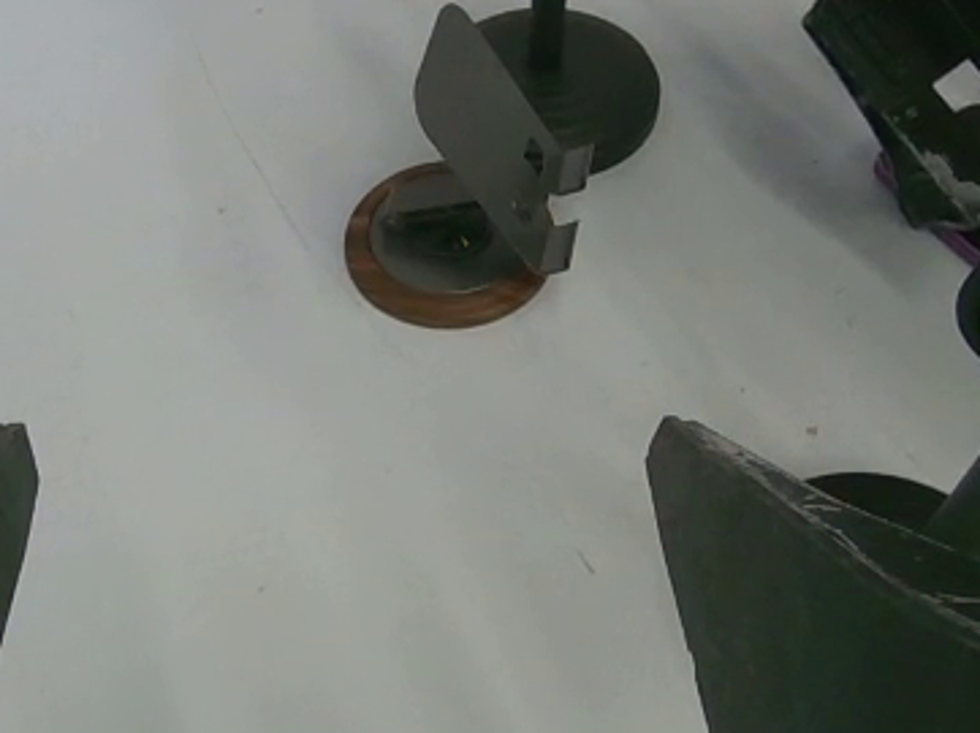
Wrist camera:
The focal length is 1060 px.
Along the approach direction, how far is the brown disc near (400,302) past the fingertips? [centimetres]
20.5 cm
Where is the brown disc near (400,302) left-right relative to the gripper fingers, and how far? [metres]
right: 0.020 m
